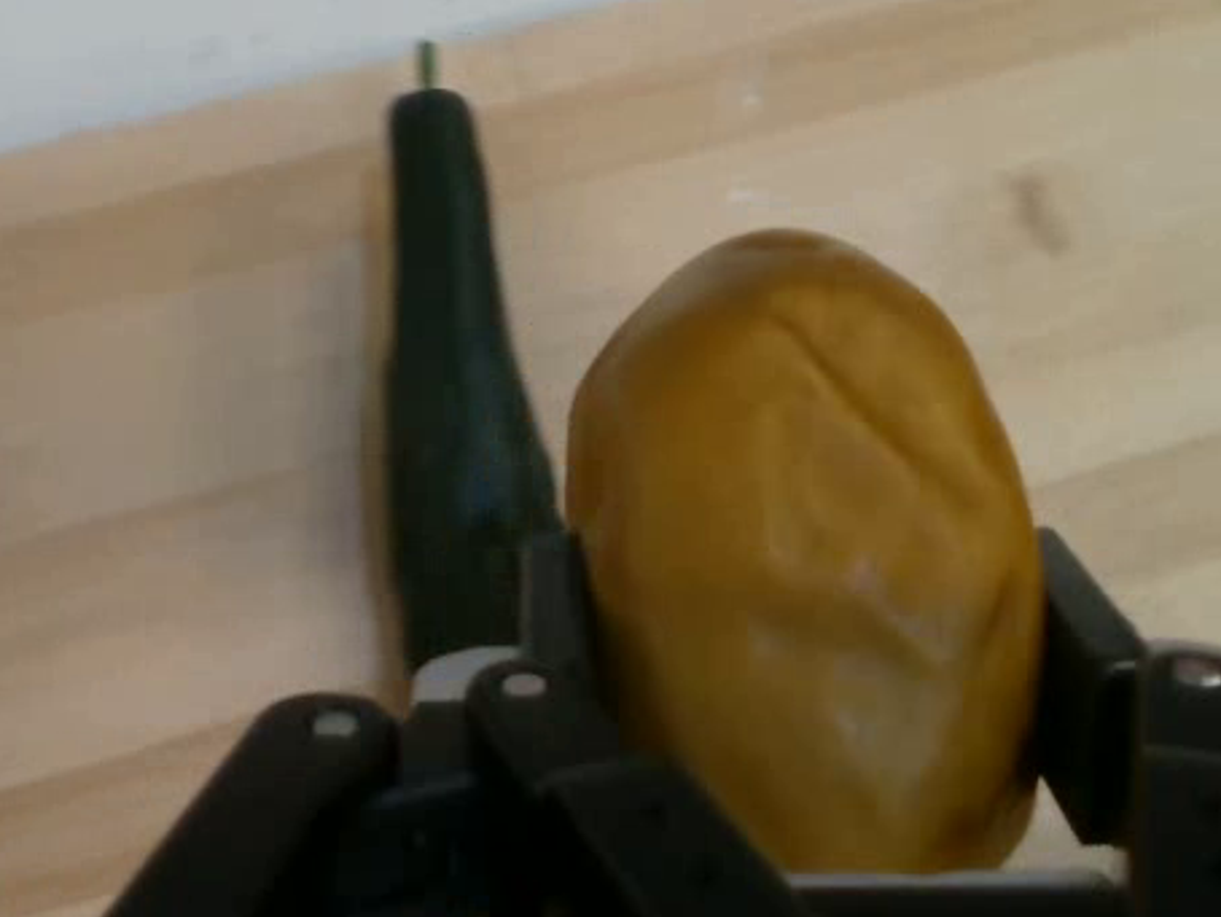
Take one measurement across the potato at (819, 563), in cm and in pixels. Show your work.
True size ≈ 4.4 cm
Endpoints: (604, 628), (1027, 502)
Size in pixels = √((1027 − 604)² + (628 − 502)²) = 441 px
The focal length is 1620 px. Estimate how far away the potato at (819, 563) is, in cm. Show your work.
Distance from the camera = focal length × true size / size in pixels = 1620 × 4.4 / 441 = 16.2 cm
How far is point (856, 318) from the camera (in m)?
0.171
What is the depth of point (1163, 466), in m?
0.347
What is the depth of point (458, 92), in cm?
38.2
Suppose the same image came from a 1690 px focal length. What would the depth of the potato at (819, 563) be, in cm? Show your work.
Distance from the camera = focal length × true size / size in pixels = 1690 × 4.4 / 441 = 16.9 cm
